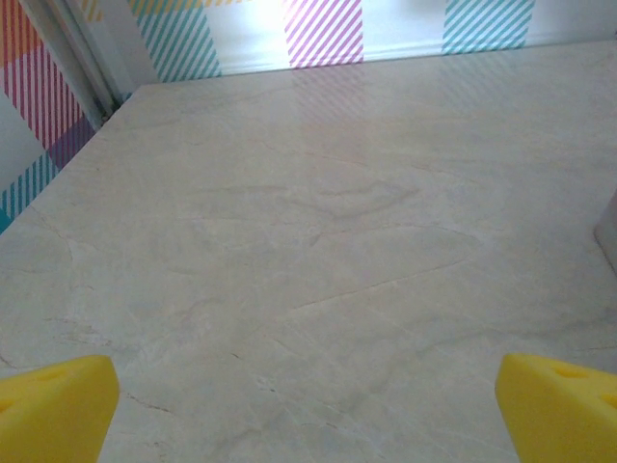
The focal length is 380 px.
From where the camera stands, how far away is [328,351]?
191 millimetres

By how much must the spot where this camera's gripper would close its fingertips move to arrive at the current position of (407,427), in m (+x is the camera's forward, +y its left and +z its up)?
(0.068, -0.044, -0.048)

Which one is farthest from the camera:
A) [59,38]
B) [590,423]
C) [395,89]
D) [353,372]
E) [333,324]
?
[59,38]

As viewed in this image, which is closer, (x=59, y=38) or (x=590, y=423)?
(x=590, y=423)

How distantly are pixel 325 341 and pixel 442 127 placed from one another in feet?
0.725

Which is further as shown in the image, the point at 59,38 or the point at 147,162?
the point at 59,38

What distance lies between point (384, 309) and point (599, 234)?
13.2 cm

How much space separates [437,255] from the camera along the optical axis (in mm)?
225

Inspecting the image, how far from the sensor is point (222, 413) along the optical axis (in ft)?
0.579

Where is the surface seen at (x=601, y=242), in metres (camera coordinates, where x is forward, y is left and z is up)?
(0.211, -0.168, -0.006)

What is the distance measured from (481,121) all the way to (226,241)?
0.236 metres

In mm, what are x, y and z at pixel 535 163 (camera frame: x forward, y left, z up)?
(271, -168, 50)

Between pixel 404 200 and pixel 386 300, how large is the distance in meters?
0.085

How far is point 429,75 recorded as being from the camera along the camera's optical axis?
0.394 m

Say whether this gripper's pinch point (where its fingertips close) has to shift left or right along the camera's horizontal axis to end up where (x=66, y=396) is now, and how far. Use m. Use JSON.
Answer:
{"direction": "left", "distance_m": 0.048}

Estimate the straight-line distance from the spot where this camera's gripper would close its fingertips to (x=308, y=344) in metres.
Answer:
0.105

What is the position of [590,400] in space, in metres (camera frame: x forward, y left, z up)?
(0.067, -0.051, -0.030)

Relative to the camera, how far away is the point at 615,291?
0.629ft

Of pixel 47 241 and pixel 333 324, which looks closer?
pixel 333 324

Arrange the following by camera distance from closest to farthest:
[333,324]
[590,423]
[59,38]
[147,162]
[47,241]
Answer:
[590,423]
[333,324]
[47,241]
[147,162]
[59,38]

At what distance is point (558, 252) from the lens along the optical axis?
21.4 cm

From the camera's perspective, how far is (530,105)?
326 mm

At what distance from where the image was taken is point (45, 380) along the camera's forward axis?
0.253 ft

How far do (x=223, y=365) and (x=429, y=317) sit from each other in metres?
0.109

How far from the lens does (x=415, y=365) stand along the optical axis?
180 mm

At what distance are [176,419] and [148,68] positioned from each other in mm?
447

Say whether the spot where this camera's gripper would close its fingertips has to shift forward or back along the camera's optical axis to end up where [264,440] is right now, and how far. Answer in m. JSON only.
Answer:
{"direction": "forward", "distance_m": 0.073}
